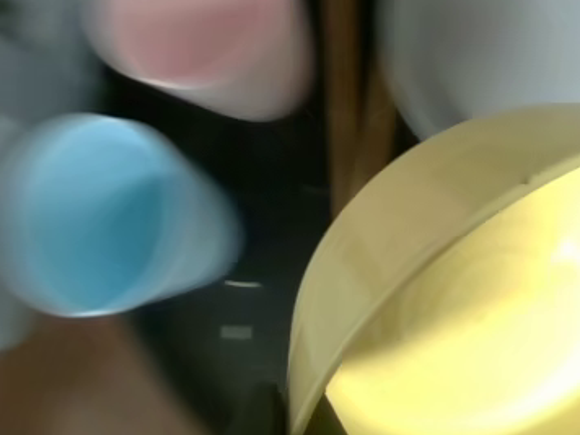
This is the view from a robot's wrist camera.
what depth is the point at (165, 69) at
(in cm)
About 20.6 cm.

Estimate how far the point at (215, 391) lies from the point at (75, 256) in the physical scene. (in cm)
Approximately 10.3 cm.

which one is more distant the point at (116, 139) or the point at (279, 129)
The point at (279, 129) is more distant.

how far away is the point at (266, 157) from the camera in this shot
(in cm)
Depth: 27.5 cm.

What depth does the camera see the point at (215, 391) at? (in cm)
Around 26.8 cm.

If I'm looking through this camera, how far away is the point at (261, 88)? (in cm)
22.5 cm or so.

The point at (261, 88) to the point at (116, 139), how far? (in cm)
Around 6.3 cm, point to point.

What's the spatial distance between the point at (266, 157) and the point at (165, 69)? (in cm)
Close to 8.3 cm.

